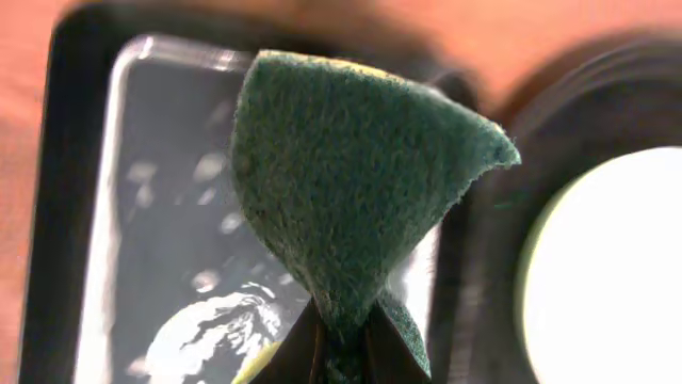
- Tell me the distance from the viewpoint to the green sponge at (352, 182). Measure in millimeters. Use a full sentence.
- From the lens, the green sponge at (352, 182) is about 82 mm away.
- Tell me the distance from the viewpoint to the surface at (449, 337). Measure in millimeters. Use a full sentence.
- From the lens, the surface at (449, 337) is about 182 mm away.
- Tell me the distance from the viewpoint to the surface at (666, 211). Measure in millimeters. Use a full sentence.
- From the lens, the surface at (666, 211) is about 231 mm away.
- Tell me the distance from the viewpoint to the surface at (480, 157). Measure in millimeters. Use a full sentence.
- From the lens, the surface at (480, 157) is about 86 mm away.
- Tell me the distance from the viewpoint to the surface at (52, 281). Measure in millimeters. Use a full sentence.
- From the lens, the surface at (52, 281) is about 139 mm away.
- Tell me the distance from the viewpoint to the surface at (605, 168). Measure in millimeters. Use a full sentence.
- From the lens, the surface at (605, 168) is about 220 mm away.
